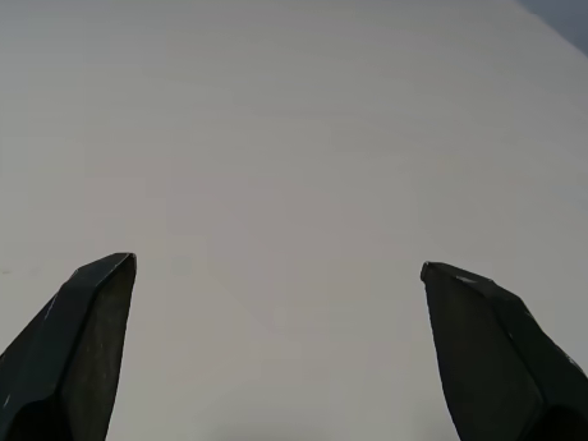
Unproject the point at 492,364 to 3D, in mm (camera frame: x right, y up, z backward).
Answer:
(36, -27, -96)

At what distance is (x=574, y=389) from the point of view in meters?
0.082

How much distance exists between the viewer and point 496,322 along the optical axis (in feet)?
0.317

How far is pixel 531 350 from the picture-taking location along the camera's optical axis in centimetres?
8.9

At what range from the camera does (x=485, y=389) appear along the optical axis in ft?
0.319

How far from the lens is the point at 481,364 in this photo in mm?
100

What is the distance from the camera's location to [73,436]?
0.248 feet

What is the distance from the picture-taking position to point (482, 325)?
10.1cm

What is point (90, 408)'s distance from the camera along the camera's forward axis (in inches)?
3.33

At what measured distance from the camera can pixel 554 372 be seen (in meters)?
0.085

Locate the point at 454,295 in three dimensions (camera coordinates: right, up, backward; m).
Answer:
(0.035, -0.016, -0.113)
